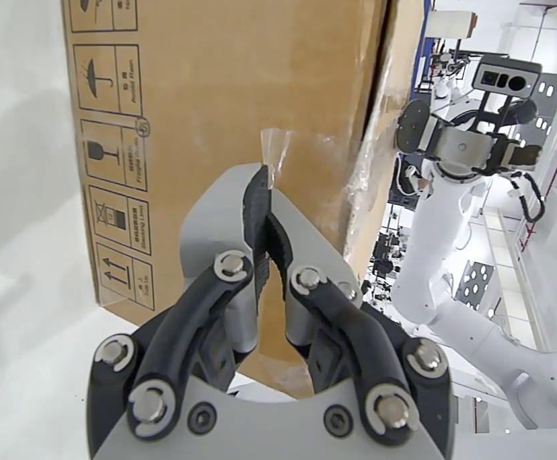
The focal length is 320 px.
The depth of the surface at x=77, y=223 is 192 millimeters.
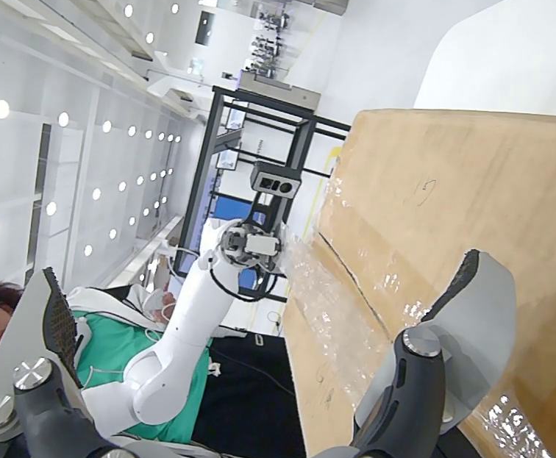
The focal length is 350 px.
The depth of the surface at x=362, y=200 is 284 millimeters.
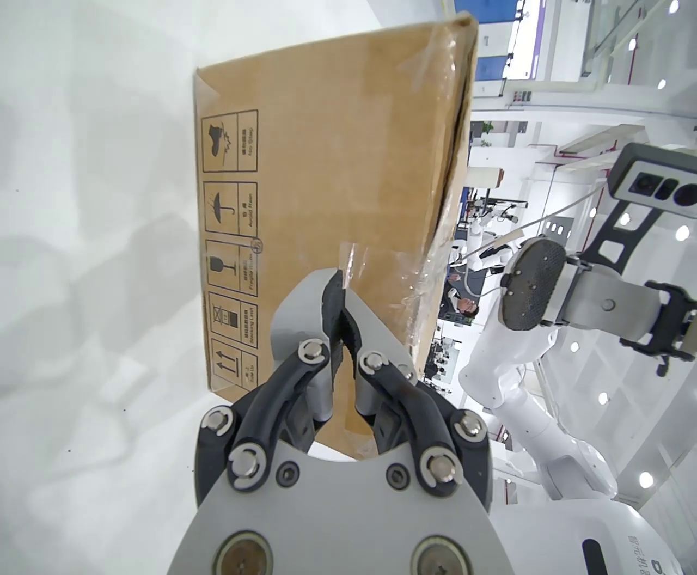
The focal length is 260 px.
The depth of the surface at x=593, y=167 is 5725 millimeters.
